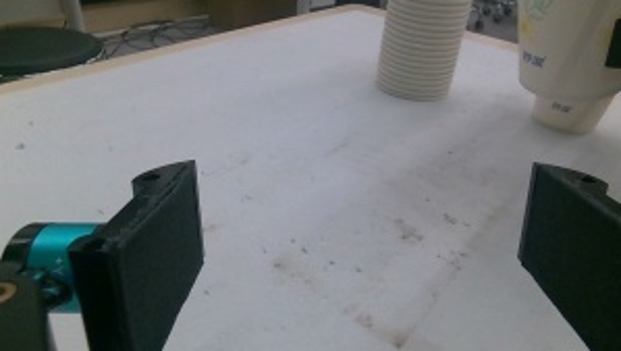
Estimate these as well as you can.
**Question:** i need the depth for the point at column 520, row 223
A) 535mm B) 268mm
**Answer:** B

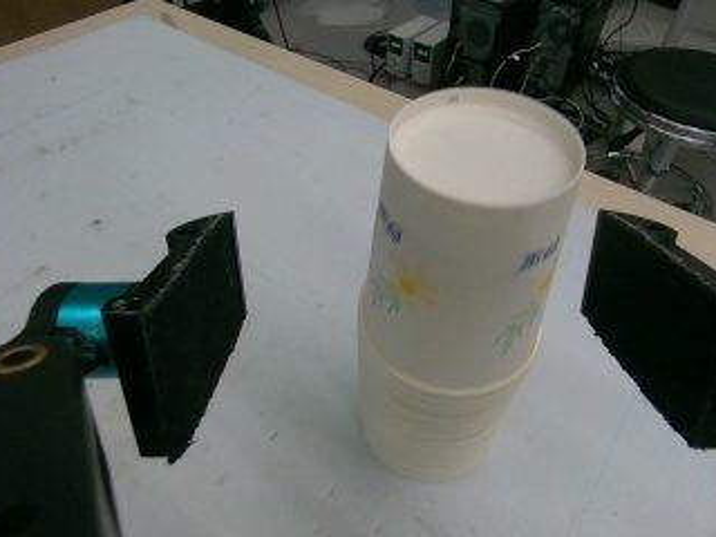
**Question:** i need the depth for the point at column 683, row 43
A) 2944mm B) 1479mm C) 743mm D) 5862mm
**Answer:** B

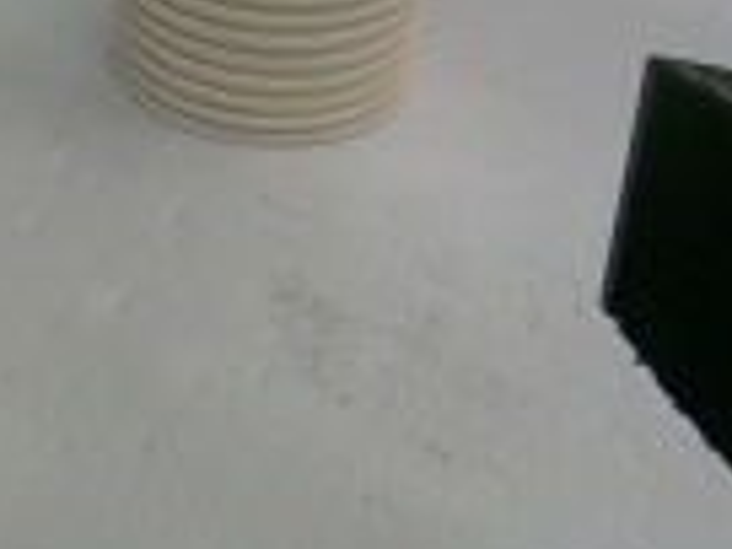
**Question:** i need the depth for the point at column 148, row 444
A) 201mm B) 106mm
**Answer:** A

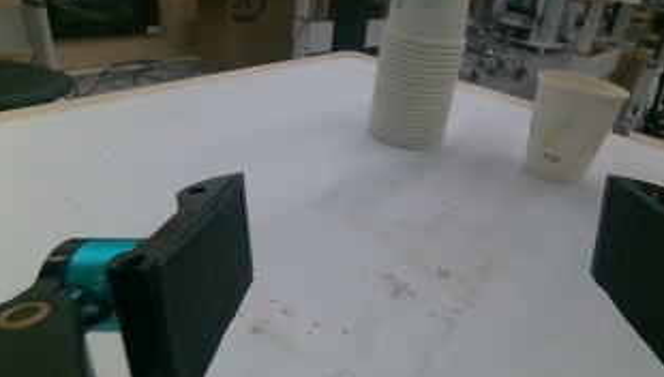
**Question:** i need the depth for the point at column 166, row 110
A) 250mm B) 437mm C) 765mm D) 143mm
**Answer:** B

